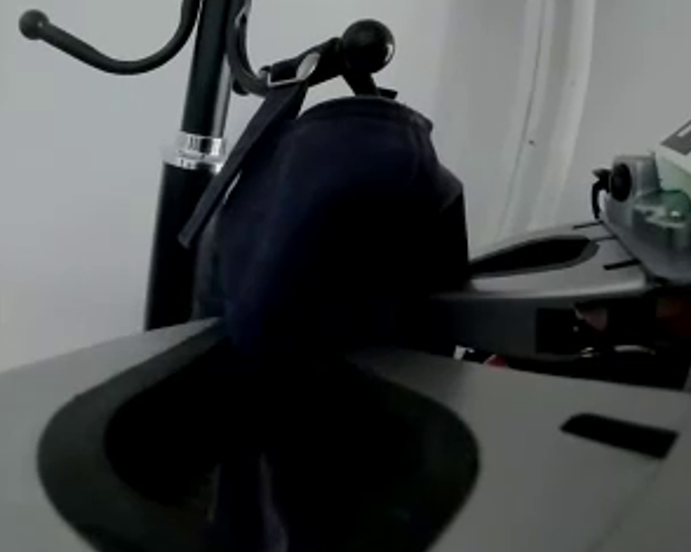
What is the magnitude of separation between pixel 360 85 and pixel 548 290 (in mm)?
109

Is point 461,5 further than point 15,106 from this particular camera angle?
Yes

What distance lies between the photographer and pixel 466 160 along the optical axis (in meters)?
1.486

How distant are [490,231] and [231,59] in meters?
1.452

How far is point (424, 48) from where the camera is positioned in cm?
120.8

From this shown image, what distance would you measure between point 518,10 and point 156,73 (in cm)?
144.3

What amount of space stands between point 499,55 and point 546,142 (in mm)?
419

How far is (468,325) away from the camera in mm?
160

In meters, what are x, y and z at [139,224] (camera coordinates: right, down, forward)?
(-0.514, -0.106, 0.800)

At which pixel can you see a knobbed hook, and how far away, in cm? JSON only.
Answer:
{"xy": [365, 45], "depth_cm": 11.7}

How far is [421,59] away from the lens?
1.223 meters

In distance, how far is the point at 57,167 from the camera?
1.955 ft

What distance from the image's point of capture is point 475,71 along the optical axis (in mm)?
1375

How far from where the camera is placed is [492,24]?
127.2 centimetres

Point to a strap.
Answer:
(238, 144)

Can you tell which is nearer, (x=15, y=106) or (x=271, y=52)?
(x=15, y=106)

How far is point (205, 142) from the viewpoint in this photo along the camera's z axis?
0.211 m

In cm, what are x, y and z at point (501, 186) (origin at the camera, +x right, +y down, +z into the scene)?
(62.3, -31.4, 138.7)

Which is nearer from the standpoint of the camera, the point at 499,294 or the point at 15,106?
the point at 499,294
